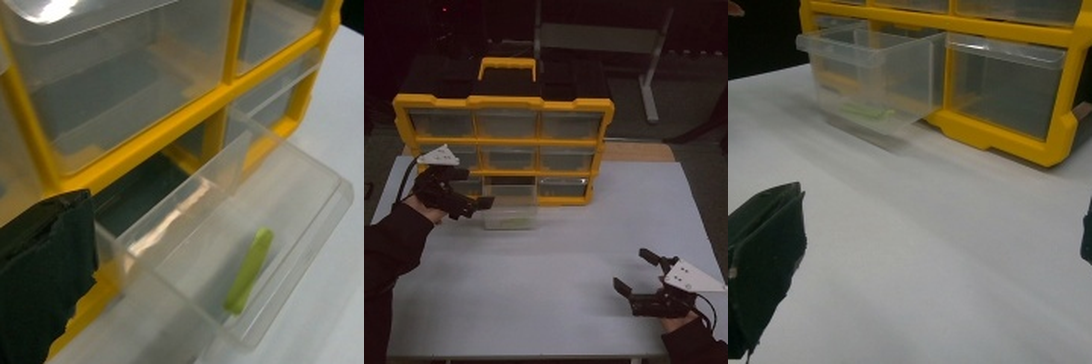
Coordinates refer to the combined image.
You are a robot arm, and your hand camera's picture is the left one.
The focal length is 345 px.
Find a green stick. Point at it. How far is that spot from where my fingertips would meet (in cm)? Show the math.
Where the fingertips would meet: pixel (265, 210), depth ~ 11.2 cm
Green stick: pixel (250, 267), depth ~ 23.4 cm
Forward = object depth - fingertip depth = 23.4 - 11.2 = 12.2 cm
Right of the fingertips ~ 0.2 cm
Down from the fingertips ~ 4.6 cm
Straight-line distance = sqrt(forward**2 + right**2 + down**2) = sqrt(12.2**2 + 0.2**2 + 4.6**2) = 13.0 cm
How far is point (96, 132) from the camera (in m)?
0.150
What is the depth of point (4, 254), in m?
0.061
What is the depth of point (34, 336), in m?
0.065
